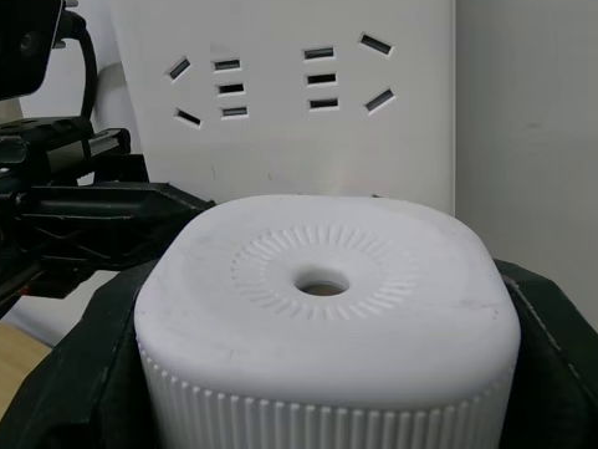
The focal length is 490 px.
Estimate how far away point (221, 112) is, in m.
0.123
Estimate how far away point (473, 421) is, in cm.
6.1
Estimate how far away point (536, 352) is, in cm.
6.7
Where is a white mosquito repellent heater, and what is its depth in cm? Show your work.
Position in the image: (328, 338)
Opposite edges: (142, 356), (515, 356)
Size in the image = 515 - 142 = 373 px
Real size ≈ 5.0 cm
Distance = focal length * real size / size in the image = 490 * 5.0 / 373 = 6.6 cm
